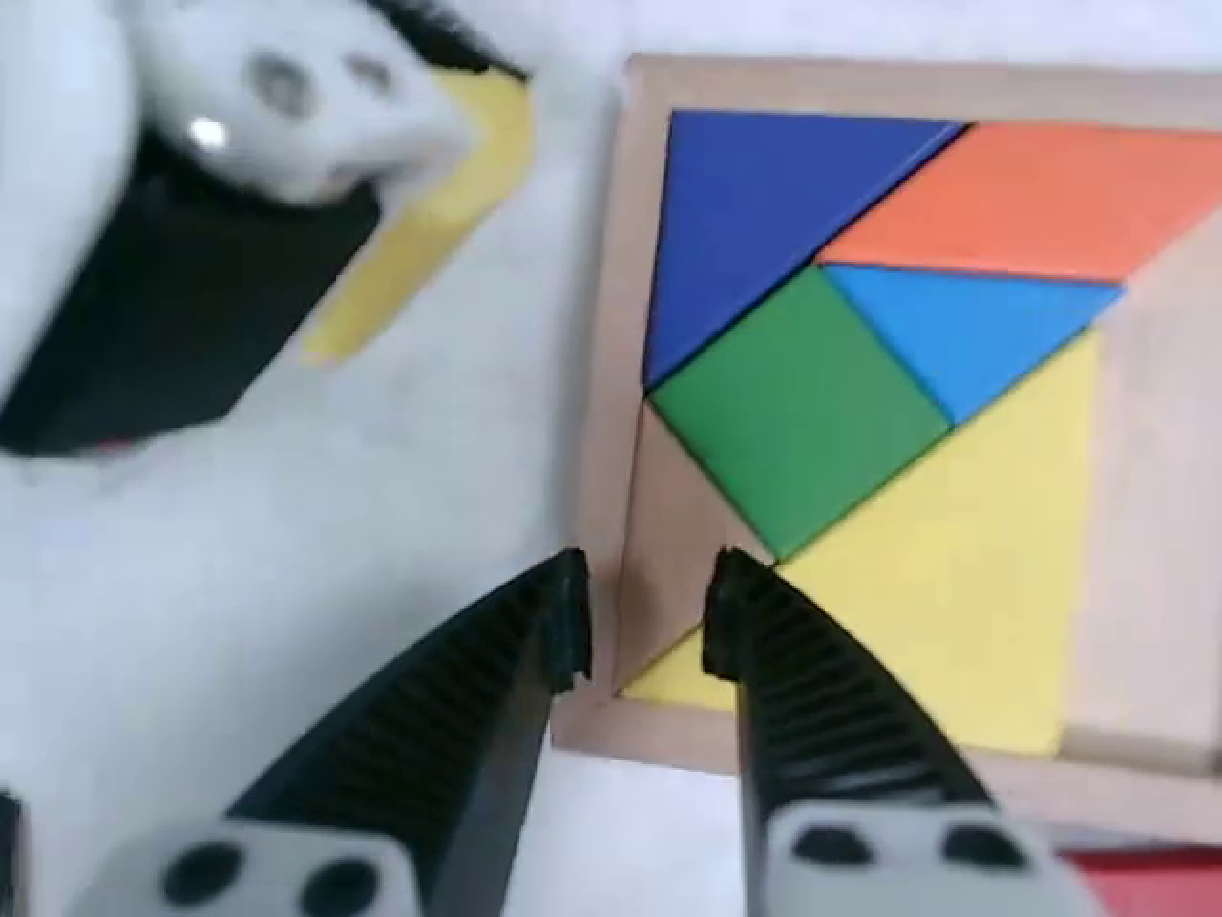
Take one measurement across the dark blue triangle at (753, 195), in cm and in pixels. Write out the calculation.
Physical size ≈ 3.8 cm
Endpoints: (683, 109), (808, 261)
Size in the image = √((808 − 683)² + (261 − 109)²) = 197 px
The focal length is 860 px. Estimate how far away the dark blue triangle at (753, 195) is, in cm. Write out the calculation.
Depth = focal length × physical size ÷ size in the image = 860 × 3.8 ÷ 197 = 16.6 cm
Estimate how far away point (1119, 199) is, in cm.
15.3
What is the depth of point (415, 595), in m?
0.183
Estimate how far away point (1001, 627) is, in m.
0.155
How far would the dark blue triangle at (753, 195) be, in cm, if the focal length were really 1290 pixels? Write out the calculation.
Depth = focal length × physical size ÷ size in the image = 1290 × 3.8 ÷ 197 = 24.9 cm
